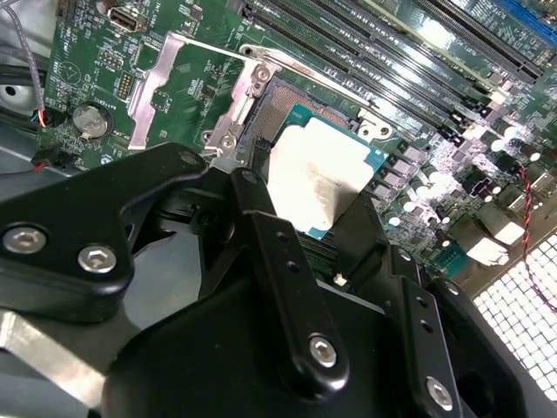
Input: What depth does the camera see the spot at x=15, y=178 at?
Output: Around 7.9 in.
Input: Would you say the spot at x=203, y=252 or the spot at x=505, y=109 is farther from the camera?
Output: The spot at x=505, y=109.
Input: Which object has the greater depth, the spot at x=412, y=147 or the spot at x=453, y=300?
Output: The spot at x=412, y=147.
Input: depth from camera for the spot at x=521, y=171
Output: Around 8.1 in.
